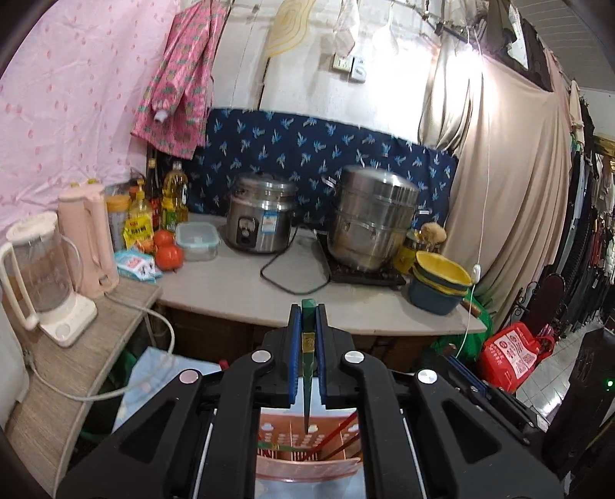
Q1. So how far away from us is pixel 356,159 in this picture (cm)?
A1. 96.3 cm

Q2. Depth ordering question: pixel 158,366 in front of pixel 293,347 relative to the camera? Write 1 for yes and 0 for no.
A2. 0

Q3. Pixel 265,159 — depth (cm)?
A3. 94.5 cm

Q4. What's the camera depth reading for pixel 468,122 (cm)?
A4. 81.2 cm

